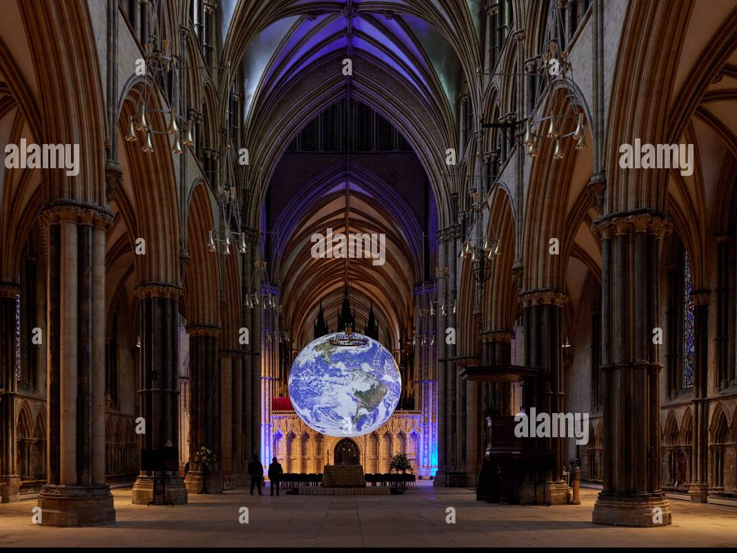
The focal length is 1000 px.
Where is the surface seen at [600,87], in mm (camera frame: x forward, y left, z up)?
(17283, -3992, 3262)

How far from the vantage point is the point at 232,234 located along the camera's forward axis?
30.0 metres

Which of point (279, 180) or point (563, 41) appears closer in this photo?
point (563, 41)

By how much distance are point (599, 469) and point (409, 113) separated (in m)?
15.3

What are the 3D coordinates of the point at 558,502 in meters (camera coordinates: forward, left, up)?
(22.03, -4.19, -4.97)

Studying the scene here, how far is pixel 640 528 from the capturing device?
50.2 feet

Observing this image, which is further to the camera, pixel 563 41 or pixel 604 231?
pixel 563 41

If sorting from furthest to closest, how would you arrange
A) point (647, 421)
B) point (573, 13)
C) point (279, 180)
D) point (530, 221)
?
point (279, 180), point (530, 221), point (573, 13), point (647, 421)

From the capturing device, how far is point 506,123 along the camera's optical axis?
24.1 m

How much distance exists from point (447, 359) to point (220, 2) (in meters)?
15.2

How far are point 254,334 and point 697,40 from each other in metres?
25.5

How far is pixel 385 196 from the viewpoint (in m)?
46.4

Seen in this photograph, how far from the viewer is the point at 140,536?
13468 mm

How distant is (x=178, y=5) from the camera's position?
23.6 meters

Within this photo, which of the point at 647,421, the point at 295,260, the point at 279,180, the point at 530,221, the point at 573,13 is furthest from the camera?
the point at 295,260

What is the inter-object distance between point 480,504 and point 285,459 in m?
25.8

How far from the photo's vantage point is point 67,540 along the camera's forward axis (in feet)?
41.4

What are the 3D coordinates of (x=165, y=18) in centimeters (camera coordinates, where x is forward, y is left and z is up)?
(2218, 454, 575)

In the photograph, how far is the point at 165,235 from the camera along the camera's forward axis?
73.1 ft

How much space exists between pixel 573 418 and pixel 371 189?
578 inches

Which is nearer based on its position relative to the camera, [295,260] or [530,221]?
[530,221]

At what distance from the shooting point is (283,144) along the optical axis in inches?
1544

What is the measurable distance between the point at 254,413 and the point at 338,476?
25.0 feet
